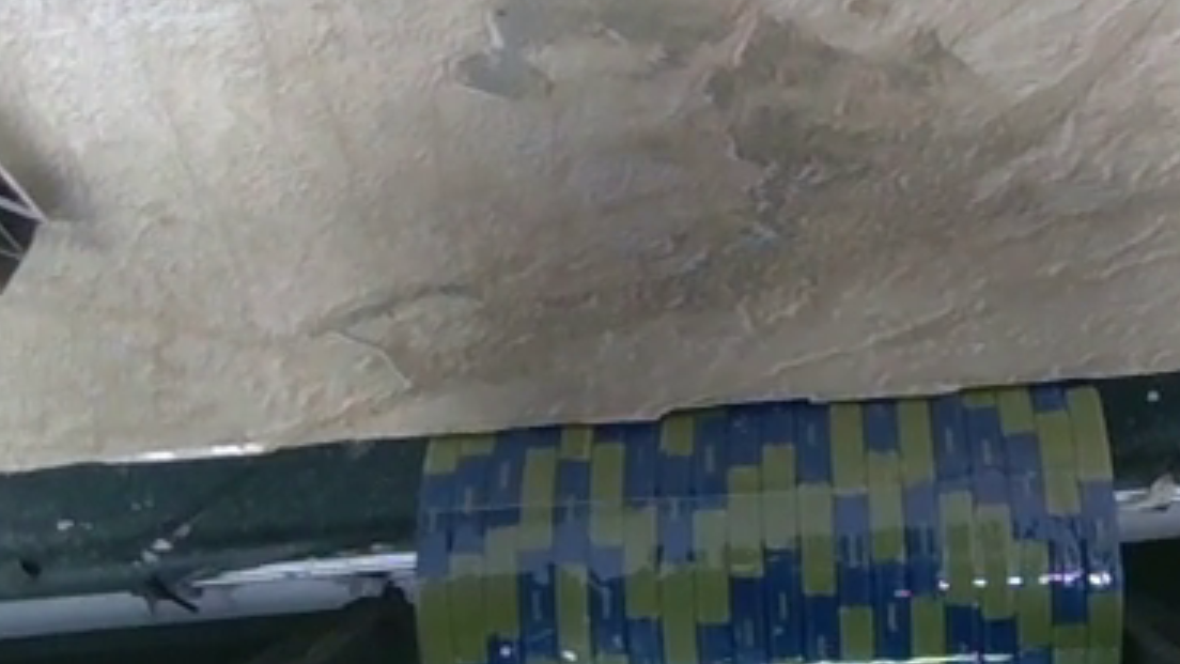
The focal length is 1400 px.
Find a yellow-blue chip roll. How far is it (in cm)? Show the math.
Location: (742, 575)
Endpoints: (421, 600), (1118, 550)
Span in the image = sqrt((1118 - 421)^2 + (600 - 550)^2) = 699 px
Real span ≈ 6.5 cm
Depth = focal length * real span / span in the image = 1400 * 6.5 / 699 = 13.0 cm
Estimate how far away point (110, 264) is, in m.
0.120
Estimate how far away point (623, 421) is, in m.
0.137
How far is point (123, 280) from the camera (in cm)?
12.1
